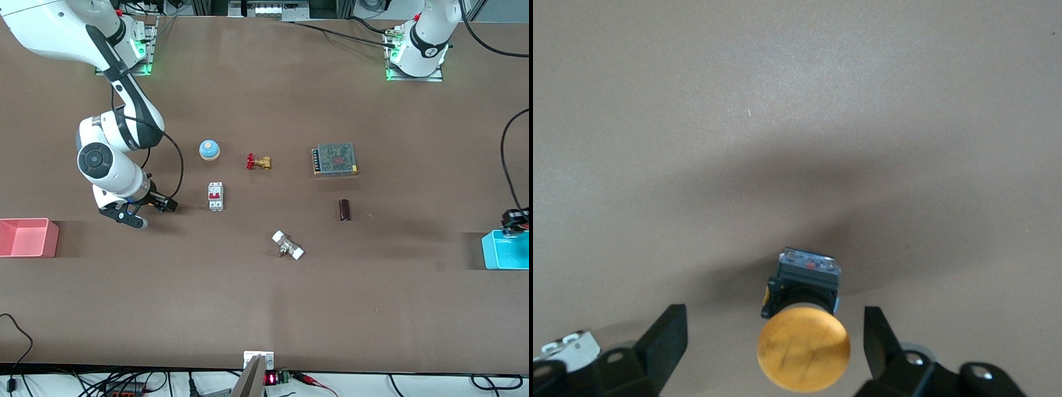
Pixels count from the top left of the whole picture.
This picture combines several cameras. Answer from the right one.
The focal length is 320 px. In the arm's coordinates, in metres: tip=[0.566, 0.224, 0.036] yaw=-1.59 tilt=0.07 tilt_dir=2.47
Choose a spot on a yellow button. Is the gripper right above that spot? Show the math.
Yellow button: at (803, 351)
Spot straight below the gripper: (778, 316)
Offset right in the image: about 0.014 m
Offset up in the image: about 0.005 m (as if seen from straight overhead; perspective puts the point's pixel below the landing spot)
Image right, in the arm's axes = (cos(yaw), sin(yaw)) = (cos(-1.59), sin(-1.59)) = (-0.019, -1.000)
Image up, in the arm's axes = (-sin(yaw), cos(yaw)) = (1.000, -0.019)
Move = offset right * image right + offset up * image up = 0.014 * (-0.019, -1.000) + 0.005 * (1.000, -0.019) = (0.005, -0.014) m
Goal = tip + move = (0.566, 0.224) + (0.005, -0.014) = (0.571, 0.210) m
Length of the move = sqrt(0.005^2 + (-0.014)^2) = 0.015 m
Lined up (within 0.02 m)? 0.015 < 0.02, so yes
